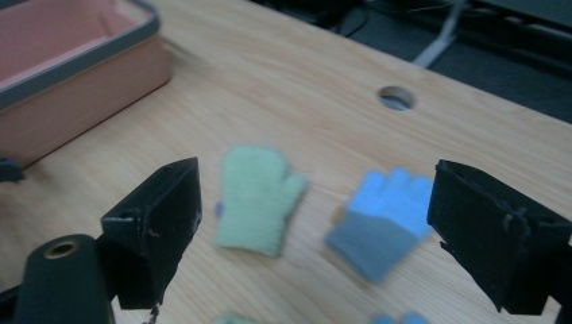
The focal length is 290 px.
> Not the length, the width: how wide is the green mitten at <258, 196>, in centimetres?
Around 7.3 centimetres, I'd say.
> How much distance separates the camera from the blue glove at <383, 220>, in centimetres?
The depth is 26.8 centimetres.
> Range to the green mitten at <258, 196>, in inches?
Maybe 10.9 inches.
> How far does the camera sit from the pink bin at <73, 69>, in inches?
Roughly 11.6 inches.
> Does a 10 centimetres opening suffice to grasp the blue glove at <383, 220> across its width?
Yes
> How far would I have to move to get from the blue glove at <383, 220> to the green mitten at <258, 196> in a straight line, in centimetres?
About 11.8 centimetres apart.
